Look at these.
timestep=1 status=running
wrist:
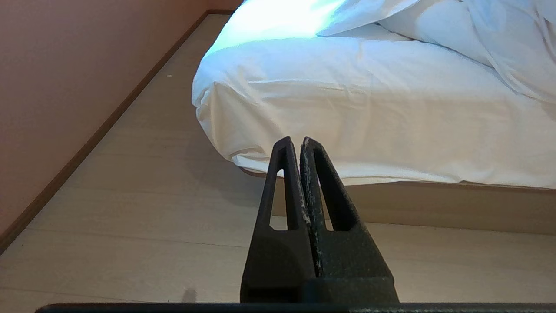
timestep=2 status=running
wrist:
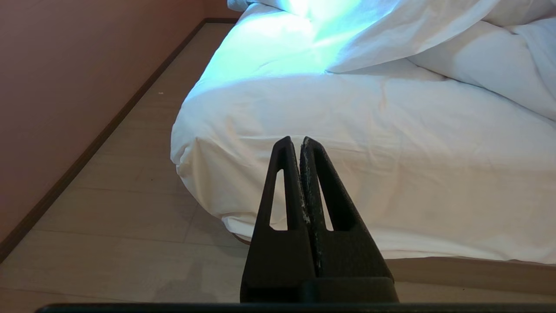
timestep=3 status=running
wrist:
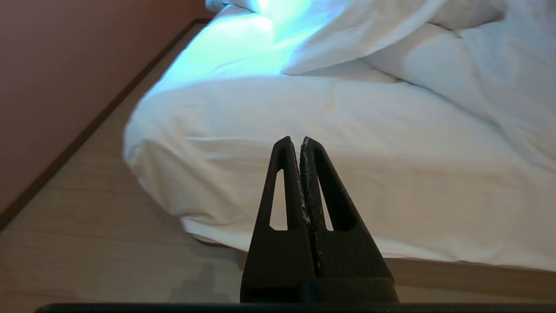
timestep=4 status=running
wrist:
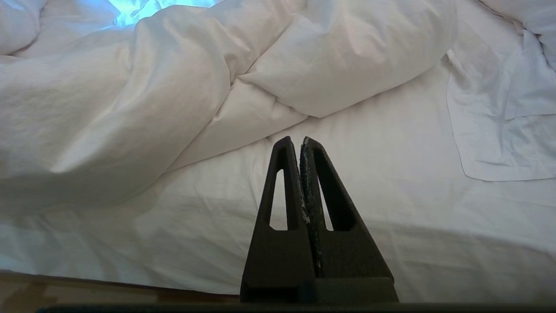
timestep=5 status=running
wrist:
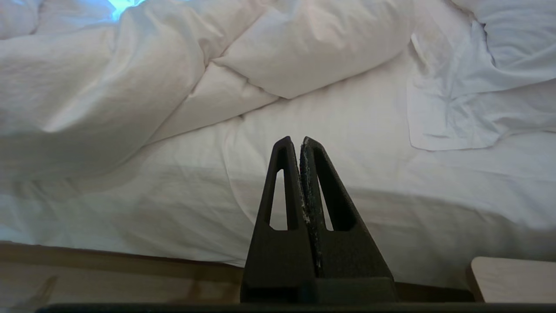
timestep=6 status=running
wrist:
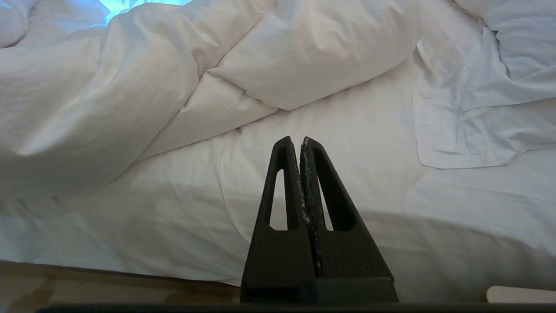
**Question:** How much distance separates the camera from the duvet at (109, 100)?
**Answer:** 32.4 cm, roughly.

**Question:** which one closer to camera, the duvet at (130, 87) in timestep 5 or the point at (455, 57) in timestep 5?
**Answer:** The duvet at (130, 87) in timestep 5 is closest.

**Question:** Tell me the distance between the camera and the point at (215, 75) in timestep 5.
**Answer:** Around 44.0 cm.

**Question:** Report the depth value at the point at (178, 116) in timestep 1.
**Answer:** It's roughly 144.6 cm from the lens.

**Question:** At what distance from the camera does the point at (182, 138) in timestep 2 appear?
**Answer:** I'd say 51.5 cm.

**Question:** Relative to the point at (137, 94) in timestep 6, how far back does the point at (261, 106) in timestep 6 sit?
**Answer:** 10.7 cm more distance.

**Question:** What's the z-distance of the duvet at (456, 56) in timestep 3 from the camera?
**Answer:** Roughly 47.1 cm.

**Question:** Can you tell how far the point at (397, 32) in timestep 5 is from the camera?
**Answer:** 51.9 cm from the camera.

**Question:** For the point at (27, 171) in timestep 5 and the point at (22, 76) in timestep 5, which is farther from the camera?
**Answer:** Looks like the point at (27, 171) in timestep 5.

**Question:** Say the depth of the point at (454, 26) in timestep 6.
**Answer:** Approximately 55.5 cm.

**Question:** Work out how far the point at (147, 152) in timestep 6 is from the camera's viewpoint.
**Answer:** Close to 40.5 cm.

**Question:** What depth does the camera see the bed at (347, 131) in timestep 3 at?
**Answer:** It's about 46.4 cm away.

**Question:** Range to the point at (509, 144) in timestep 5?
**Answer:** Approximately 41.5 cm.

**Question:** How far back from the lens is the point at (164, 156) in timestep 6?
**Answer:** It's about 42.1 cm away.

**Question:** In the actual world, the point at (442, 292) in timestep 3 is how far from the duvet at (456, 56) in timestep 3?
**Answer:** Roughly 66.3 cm in a straight line.

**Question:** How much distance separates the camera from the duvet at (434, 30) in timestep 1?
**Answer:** That's 63.6 cm.

